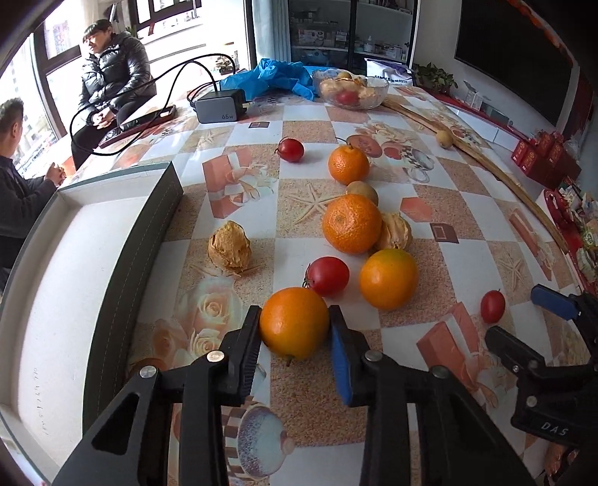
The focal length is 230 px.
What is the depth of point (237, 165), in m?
0.207
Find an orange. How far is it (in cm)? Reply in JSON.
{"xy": [293, 321], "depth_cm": 9.6}
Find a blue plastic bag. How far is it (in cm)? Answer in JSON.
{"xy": [268, 76], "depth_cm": 28.3}
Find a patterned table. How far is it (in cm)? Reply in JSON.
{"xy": [318, 397], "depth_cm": 10.2}
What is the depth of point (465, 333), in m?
0.115
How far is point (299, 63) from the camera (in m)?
0.326
